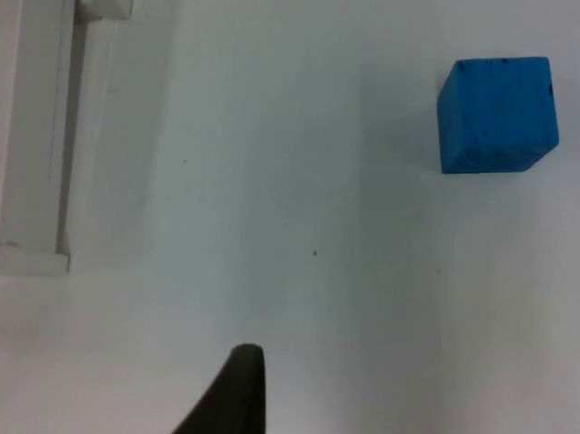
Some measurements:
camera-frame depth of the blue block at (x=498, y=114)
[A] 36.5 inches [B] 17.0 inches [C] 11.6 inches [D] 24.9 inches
C
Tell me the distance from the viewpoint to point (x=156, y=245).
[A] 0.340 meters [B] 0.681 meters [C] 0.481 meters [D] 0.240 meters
A
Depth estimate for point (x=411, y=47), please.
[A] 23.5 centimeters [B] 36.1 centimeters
B
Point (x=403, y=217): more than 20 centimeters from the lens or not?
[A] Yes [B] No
A
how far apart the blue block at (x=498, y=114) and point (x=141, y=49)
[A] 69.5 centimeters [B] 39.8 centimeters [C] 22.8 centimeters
C
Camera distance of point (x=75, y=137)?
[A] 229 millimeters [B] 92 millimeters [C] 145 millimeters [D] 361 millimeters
D
